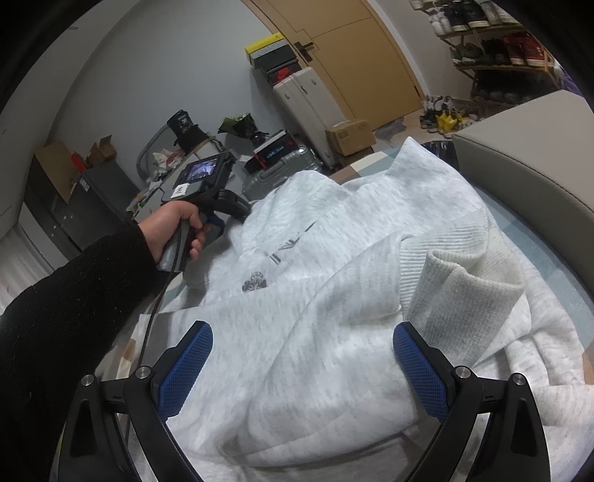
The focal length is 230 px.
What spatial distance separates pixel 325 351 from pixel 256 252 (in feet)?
0.58

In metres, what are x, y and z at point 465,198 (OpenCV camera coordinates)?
(0.137, -0.050, 0.152)

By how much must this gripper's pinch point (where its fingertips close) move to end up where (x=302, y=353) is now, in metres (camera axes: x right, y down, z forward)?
(-0.001, 0.022, 0.002)

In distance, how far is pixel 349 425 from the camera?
0.10 metres

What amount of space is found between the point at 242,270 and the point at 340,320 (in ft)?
0.56

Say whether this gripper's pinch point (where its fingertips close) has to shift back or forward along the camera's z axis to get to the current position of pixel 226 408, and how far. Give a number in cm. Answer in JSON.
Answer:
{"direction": "forward", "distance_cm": 2.9}

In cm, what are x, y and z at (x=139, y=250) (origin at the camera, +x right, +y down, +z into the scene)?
(-18.4, -0.8, 21.1)

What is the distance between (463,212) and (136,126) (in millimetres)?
2228

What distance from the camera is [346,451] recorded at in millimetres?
92

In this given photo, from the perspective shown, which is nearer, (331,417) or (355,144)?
(331,417)

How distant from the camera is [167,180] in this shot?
50.44 inches

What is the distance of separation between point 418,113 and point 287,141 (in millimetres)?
1283

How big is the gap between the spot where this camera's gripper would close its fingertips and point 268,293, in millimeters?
83

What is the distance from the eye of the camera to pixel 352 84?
1.41 meters

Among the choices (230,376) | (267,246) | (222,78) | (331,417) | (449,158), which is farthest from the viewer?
(222,78)

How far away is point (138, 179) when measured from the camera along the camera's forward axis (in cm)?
158.8

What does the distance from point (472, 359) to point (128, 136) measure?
2.33 meters

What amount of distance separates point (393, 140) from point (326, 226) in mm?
1479

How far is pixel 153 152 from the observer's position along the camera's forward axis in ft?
4.76

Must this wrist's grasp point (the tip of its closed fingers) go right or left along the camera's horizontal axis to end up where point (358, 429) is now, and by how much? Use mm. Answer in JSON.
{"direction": "right", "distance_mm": 28}

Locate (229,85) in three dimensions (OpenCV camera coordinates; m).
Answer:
(-0.557, -1.306, 1.307)

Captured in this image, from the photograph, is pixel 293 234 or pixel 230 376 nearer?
pixel 230 376

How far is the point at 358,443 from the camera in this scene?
90mm

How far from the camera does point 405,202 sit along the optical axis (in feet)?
0.68

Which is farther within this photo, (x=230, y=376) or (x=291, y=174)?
(x=291, y=174)

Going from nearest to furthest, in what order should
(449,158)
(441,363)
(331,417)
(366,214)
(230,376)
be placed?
(441,363) → (331,417) → (230,376) → (366,214) → (449,158)

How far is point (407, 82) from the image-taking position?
4.571 feet
